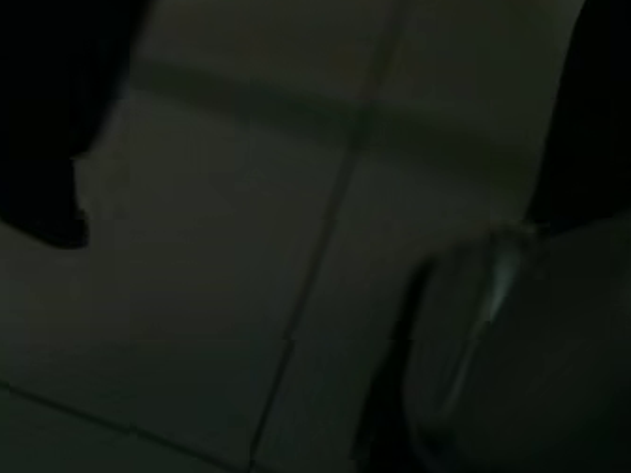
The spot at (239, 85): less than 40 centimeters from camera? nope
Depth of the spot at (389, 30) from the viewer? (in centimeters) 66.0 centimeters
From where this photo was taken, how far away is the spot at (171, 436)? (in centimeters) 54.3 centimeters
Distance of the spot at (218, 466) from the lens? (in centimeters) 53.4 centimeters
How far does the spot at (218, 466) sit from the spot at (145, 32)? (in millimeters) 378 millimeters
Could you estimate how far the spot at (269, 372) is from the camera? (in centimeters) 55.9 centimeters
